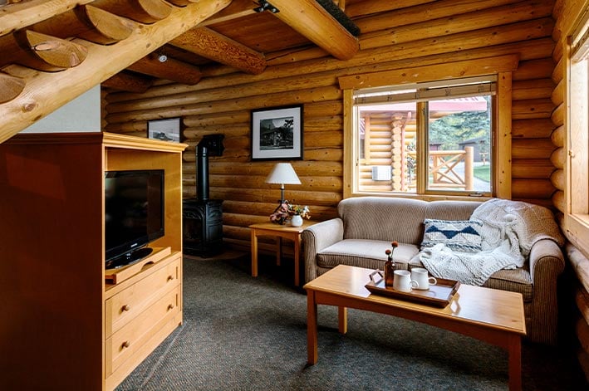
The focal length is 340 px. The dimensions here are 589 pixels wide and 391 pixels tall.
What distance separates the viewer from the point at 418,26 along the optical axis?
364 centimetres

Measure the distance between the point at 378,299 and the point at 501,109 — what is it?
245 centimetres

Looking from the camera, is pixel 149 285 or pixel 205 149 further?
pixel 205 149

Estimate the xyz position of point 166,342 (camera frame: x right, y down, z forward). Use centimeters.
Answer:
(-90, 103, 241)

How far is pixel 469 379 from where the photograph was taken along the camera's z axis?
196 cm

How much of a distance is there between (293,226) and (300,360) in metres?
1.79

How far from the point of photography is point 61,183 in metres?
1.76

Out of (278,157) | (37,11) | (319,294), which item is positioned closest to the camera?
(37,11)

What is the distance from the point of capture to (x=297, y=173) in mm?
4488

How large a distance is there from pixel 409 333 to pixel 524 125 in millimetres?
2246

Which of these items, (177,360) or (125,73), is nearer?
(177,360)

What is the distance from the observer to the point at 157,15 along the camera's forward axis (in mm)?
1789

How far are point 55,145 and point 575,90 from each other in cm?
333

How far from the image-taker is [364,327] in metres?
2.61

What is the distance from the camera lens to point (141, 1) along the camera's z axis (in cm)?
168

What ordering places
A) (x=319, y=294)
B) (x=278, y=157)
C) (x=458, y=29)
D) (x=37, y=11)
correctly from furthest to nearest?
(x=278, y=157), (x=458, y=29), (x=319, y=294), (x=37, y=11)

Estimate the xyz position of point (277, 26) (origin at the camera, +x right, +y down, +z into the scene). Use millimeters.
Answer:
(-200, -1940, 3916)

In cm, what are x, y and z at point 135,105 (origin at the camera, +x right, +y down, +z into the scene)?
(-279, -159, 601)

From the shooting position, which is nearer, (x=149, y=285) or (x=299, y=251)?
(x=149, y=285)

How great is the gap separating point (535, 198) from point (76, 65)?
146 inches

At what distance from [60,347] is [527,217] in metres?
3.37

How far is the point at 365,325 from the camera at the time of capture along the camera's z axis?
8.71ft

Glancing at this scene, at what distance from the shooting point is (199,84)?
5266mm
